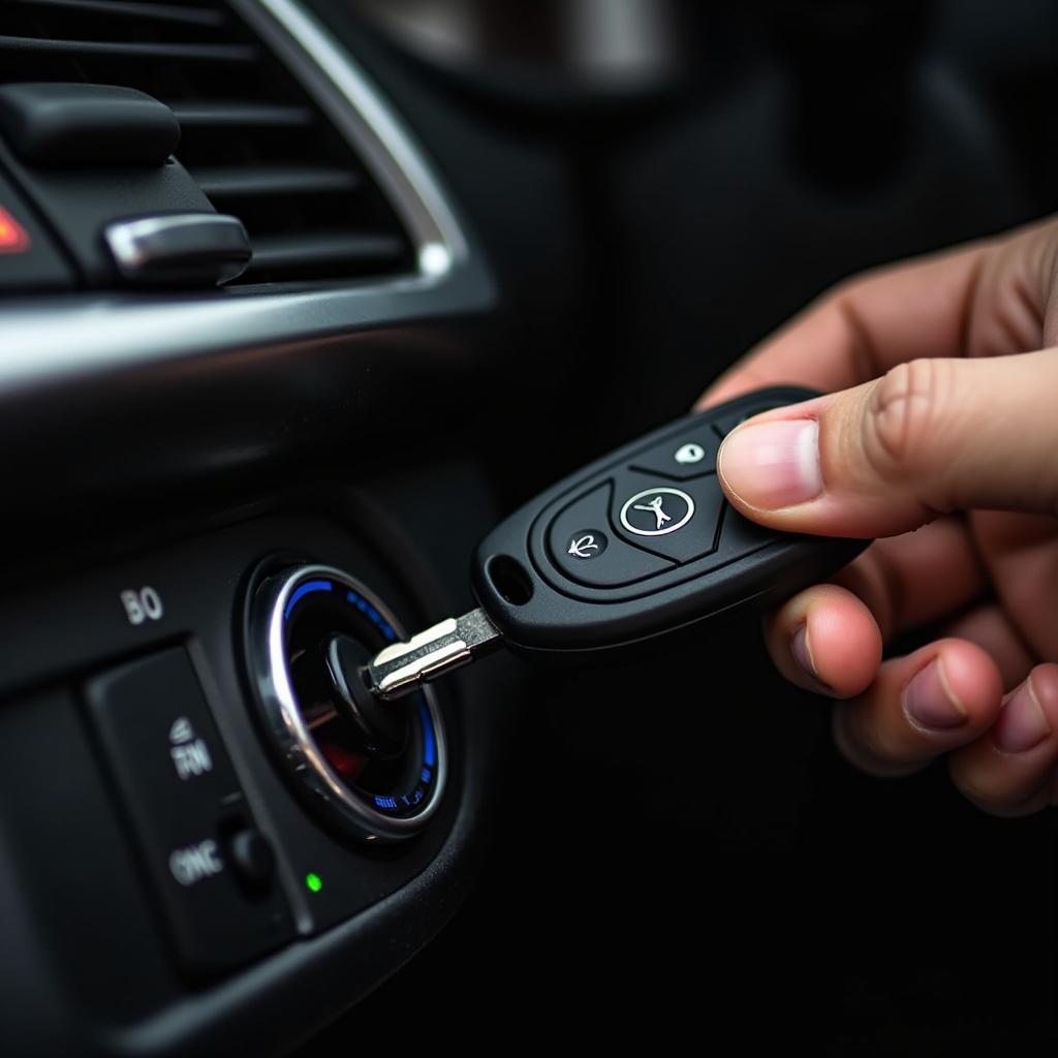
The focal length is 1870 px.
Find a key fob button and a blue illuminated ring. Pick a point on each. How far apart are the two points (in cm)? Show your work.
Key fob button: at (597, 545), depth ≈ 30.7 cm
Blue illuminated ring: at (301, 739), depth ≈ 27.7 cm
Gap across the image ≈ 5.3 cm
Depth gap = 30.7 - 27.7 = 3.0 cm
Total distance = sqrt(gap across the image^2 + depth gap^2) = sqrt(5.3^2 + 3.0^2) = 6.1 cm
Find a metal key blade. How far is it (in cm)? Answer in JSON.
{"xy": [431, 654], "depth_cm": 29.8}
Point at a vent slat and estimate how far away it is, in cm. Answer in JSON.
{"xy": [274, 180], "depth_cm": 32.2}
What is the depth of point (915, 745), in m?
0.325
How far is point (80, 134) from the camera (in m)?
0.270
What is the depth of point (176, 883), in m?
0.258
